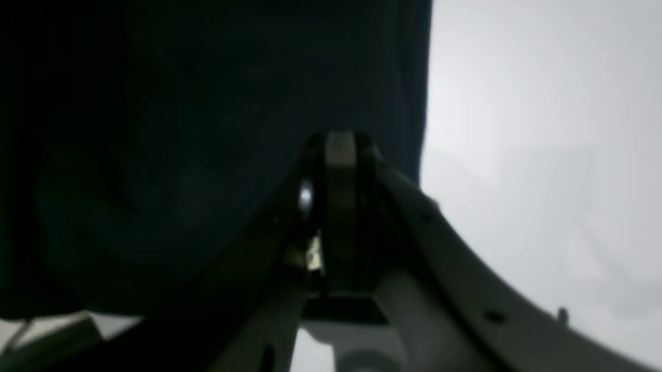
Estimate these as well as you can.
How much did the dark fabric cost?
I can't tell its price from the photo.
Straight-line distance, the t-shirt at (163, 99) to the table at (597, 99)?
~250 mm.
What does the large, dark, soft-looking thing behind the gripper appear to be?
It appears to be a piece of dark cloth, possibly a garment.
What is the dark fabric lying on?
A white surface
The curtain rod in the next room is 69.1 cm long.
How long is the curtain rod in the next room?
69.1 cm
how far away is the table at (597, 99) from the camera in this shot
~202 mm.
